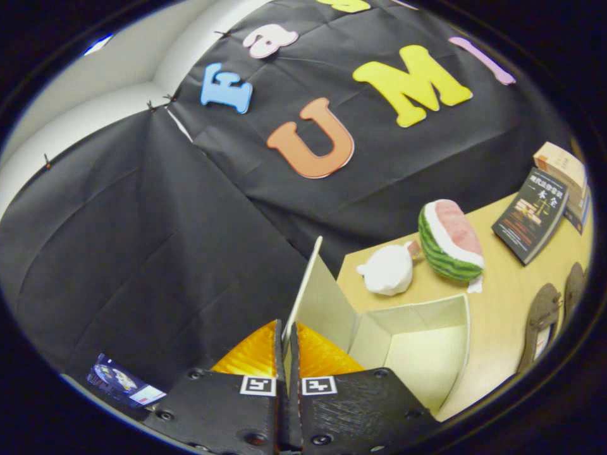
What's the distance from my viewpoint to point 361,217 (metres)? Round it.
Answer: 0.83 metres
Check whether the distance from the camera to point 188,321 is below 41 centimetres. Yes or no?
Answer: no
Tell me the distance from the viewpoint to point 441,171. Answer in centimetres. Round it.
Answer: 59 centimetres
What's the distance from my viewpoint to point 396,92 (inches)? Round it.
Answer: 19 inches
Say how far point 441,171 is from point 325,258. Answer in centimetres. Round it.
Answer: 74 centimetres
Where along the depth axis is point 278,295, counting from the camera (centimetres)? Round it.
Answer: 92 centimetres
